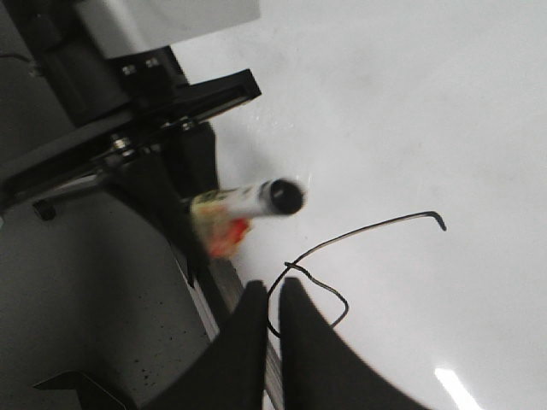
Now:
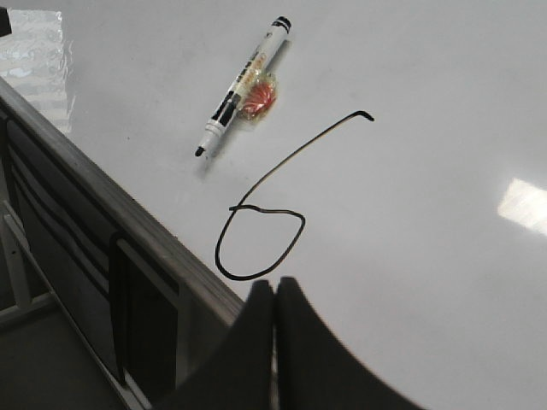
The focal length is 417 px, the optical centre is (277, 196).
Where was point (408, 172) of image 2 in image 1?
[461, 308]
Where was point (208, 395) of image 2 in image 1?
on the gripper
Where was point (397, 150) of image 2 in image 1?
[458, 277]
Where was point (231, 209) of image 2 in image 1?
[286, 264]
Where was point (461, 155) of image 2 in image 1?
[521, 315]
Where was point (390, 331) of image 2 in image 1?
out of view
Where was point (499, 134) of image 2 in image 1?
out of view
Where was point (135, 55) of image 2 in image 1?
[226, 34]
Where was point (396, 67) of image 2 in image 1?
[491, 173]
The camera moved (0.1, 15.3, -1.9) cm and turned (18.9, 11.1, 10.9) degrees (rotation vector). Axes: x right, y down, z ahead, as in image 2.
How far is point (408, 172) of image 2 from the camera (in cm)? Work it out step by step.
In image 1: (461, 308)
Lens distortion: small
Corrected for the turn = (461, 308) rotated by (-18.9, -11.1, -10.9) degrees = (421, 426)
Parallax in y = 426 − 172 = 254 px
Pixels from centre = 426 − 196 = 230 px
Depth = (focal length × move down − pixels from centre × move ahead) / parallax = (417 × 15.3 − 230 × (-1.9)) / 254 = (6380.1 − (-437)) / 254 = 6817.1 / 254 = 26.8 cm
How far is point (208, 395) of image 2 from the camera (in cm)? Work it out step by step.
In image 1: it moves with the camera, so can't triangulate
Depth by eye ≈ 6.4 cm
